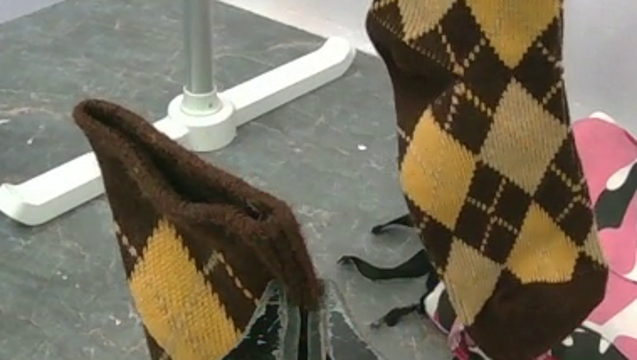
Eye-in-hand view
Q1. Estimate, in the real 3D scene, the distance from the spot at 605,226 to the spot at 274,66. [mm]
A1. 384 mm.

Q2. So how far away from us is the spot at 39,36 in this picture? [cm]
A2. 80.0 cm.

